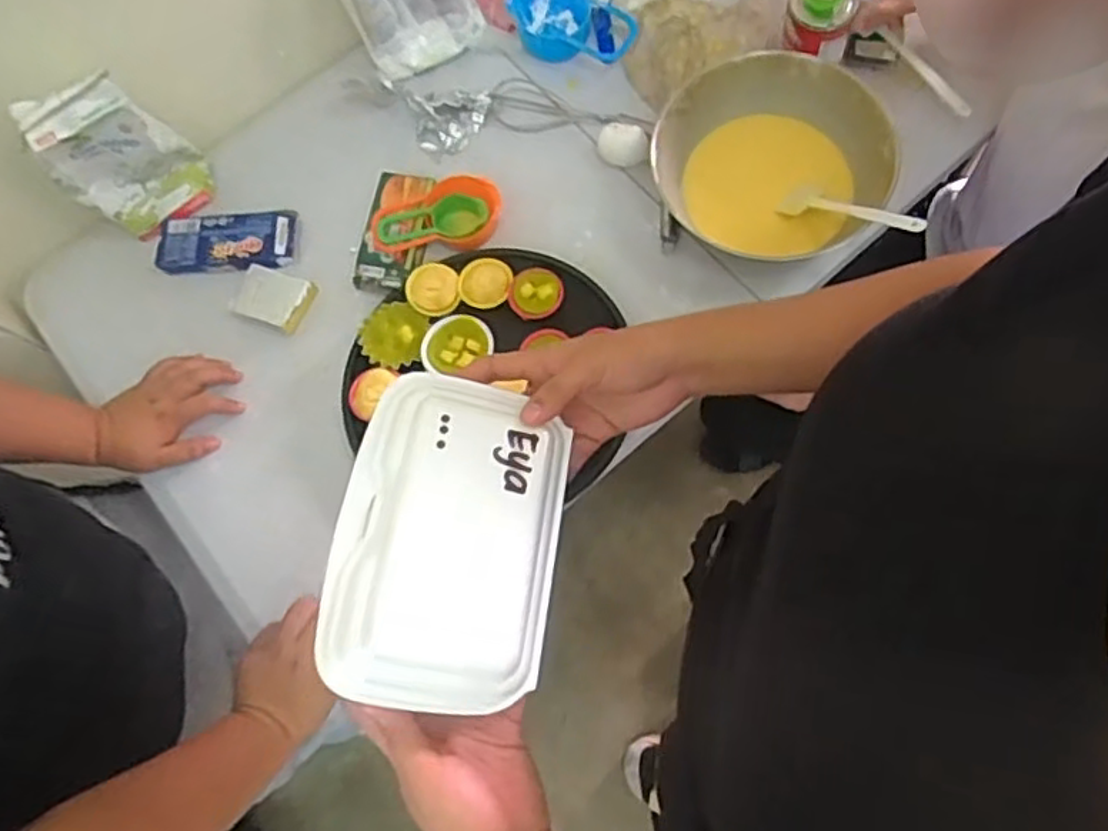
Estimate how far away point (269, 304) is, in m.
0.827
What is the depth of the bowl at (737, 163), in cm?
81.7
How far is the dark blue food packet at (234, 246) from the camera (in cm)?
84.6
